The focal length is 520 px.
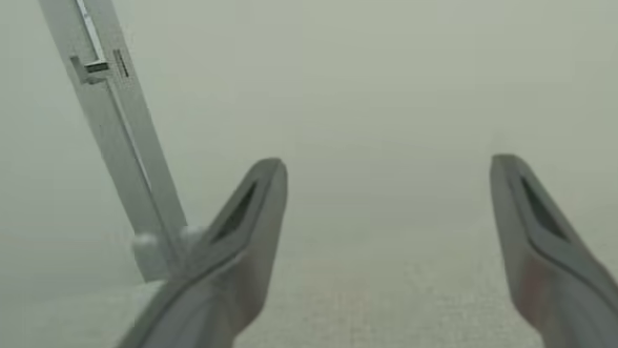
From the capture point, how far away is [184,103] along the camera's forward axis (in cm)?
67.8

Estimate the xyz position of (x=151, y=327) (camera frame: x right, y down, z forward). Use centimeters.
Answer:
(-2.1, 2.1, 7.4)

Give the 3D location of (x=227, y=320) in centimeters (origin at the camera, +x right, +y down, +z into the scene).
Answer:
(-1.2, 2.2, 8.1)

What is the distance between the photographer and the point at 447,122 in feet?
2.32

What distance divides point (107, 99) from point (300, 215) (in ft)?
0.96

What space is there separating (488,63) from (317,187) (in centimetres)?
29.2

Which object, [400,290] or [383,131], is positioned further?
[383,131]

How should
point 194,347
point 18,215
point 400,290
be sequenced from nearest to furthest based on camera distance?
1. point 194,347
2. point 400,290
3. point 18,215

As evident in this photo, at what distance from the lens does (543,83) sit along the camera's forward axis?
691mm

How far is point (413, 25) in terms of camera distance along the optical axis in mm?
649

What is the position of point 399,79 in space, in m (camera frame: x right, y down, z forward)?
(0.122, -0.126, 0.677)

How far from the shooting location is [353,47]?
0.66 metres

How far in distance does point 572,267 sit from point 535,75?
0.69 m

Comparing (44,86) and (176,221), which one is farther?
(176,221)

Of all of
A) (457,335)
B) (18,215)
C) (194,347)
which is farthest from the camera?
(18,215)

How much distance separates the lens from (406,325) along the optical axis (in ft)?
1.19

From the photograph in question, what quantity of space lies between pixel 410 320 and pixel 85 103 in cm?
50.3

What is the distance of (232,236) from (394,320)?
0.30 metres

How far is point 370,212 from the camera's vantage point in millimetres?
757

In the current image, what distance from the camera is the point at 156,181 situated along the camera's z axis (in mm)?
724

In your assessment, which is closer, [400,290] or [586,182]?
[400,290]

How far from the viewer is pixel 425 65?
0.67 meters

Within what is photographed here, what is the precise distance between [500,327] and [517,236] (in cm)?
28.7
